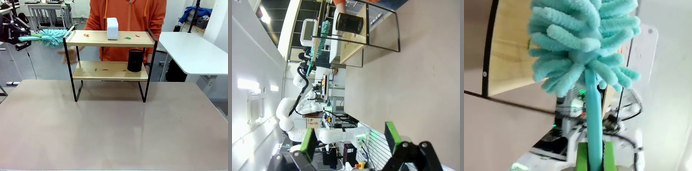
The shelf seen at (511, 37) appears at a camera distance of 332 mm.
The shelf seen at (511, 37) lies at a distance from the spot at pixel (645, 19) of about 3600 mm.
The distance separating the spot at pixel (666, 17) and the duster seen at (583, 26) is roughly 3784 mm.
Taking depth into account, the spot at pixel (616, 68) and the spot at pixel (553, 167) are 989 mm apart.
Between the spot at pixel (686, 147) and the spot at pixel (676, 27), the distance is 2331 mm.
The duster seen at (583, 26) lies at roughly 107 mm from the camera.
Along the camera's viewing axis, the spot at pixel (676, 27) is 3269 mm out.
From the lens, the spot at pixel (686, 147) is about 3413 mm away.
